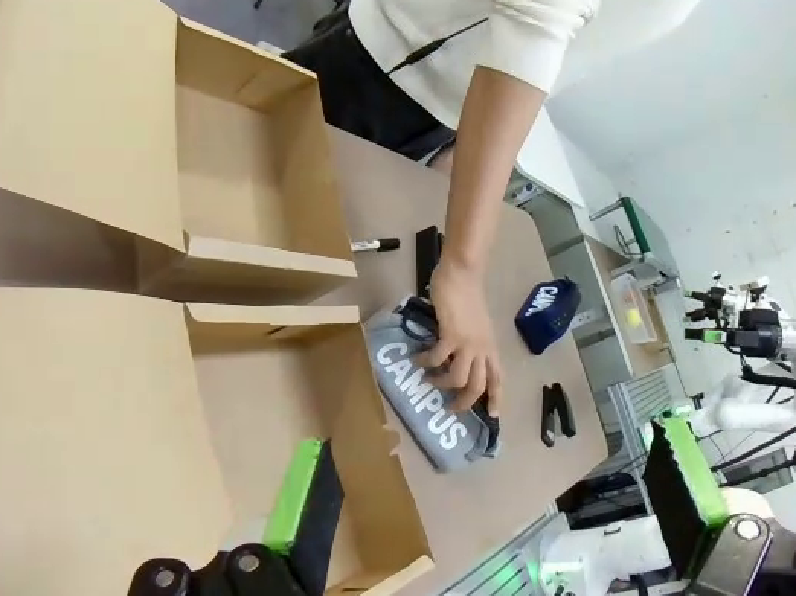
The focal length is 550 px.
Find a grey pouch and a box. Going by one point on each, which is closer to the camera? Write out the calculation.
Grey pouch: at (453, 439), depth ≈ 65.8 cm
Box: at (141, 419), depth ≈ 27.4 cm
Depths: 27.4 < 65.8
Closer to the camera: box
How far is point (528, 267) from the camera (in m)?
1.15
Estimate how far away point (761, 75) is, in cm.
307.9
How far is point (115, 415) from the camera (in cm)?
25.8
